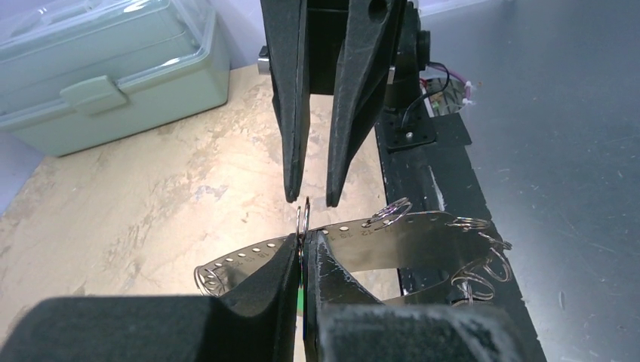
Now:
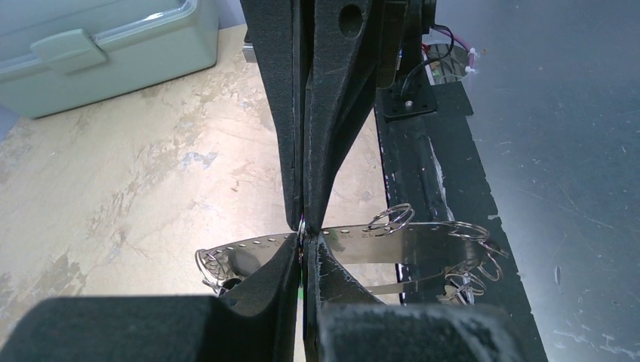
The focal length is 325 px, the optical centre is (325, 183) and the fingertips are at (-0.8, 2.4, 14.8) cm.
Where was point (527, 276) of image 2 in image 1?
[531, 301]
